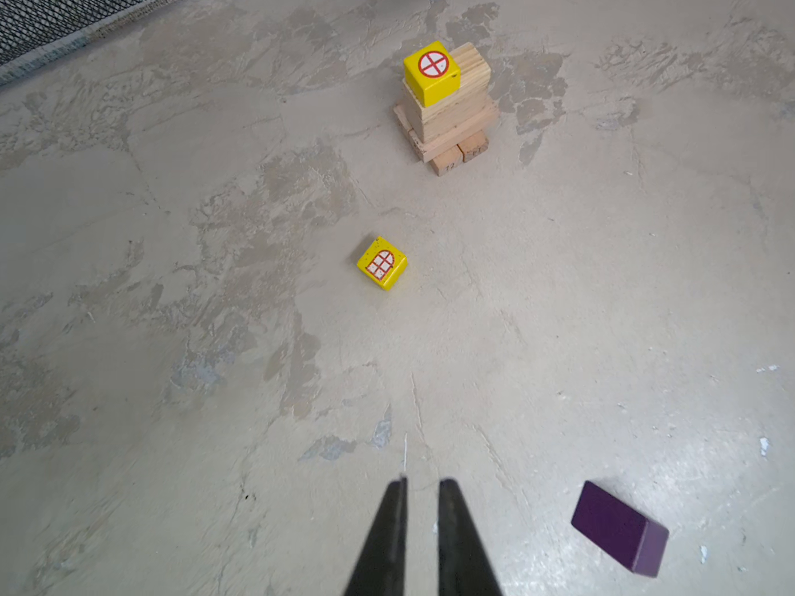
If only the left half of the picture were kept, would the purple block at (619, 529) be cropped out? yes
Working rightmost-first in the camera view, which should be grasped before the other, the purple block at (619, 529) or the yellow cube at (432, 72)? the purple block
